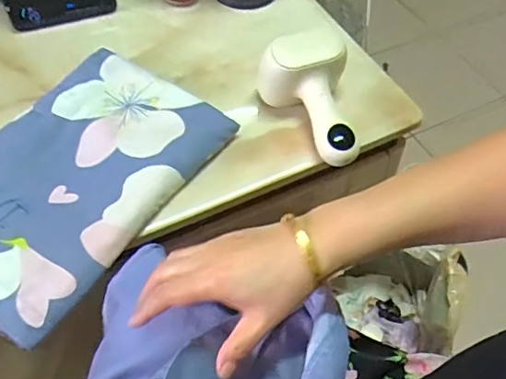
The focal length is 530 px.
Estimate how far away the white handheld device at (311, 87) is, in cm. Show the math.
Edge pixels: (328, 29), (328, 166)
True span ≈ 17.9 cm
Span in the image = 166 - 29 = 137 px
Depth = focal length × true span / span in the image = 530 × 17.9 / 137 = 69.2 cm
